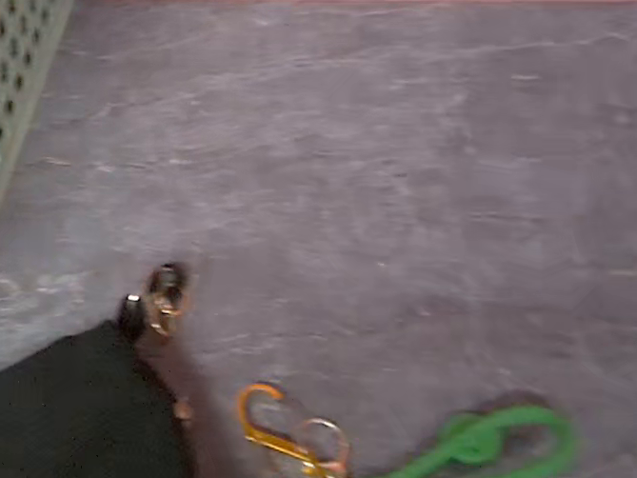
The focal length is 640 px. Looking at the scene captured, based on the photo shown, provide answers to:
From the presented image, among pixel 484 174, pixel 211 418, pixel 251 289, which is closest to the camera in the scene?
pixel 211 418

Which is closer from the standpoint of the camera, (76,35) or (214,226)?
(214,226)

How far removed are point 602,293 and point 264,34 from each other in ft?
0.78

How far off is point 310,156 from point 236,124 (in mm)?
50

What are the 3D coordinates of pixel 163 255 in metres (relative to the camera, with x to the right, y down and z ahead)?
(-0.085, 0.008, 0.353)

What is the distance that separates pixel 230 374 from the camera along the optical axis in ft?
1.06

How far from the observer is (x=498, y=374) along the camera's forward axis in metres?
0.34

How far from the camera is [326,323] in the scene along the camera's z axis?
34.4 centimetres

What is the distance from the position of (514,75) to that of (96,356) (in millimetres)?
297

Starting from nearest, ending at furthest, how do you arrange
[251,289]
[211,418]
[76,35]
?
[211,418]
[251,289]
[76,35]

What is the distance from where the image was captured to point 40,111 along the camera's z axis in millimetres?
400

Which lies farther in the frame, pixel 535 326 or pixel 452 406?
pixel 535 326

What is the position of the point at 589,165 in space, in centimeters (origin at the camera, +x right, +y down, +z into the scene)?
(12.9, -3.6, 41.1)

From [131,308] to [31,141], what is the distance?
6.03 inches

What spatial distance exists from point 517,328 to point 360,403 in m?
0.08

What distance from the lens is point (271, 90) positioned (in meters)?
0.42

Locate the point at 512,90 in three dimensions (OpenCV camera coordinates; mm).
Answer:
(101, -80, 437)

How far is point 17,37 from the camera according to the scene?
1.208 feet

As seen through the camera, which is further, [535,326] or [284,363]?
[535,326]

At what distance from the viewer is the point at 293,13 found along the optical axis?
465 millimetres

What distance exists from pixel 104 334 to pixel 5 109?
0.547 ft

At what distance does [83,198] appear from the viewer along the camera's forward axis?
1.201 ft

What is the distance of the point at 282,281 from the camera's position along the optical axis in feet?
1.16
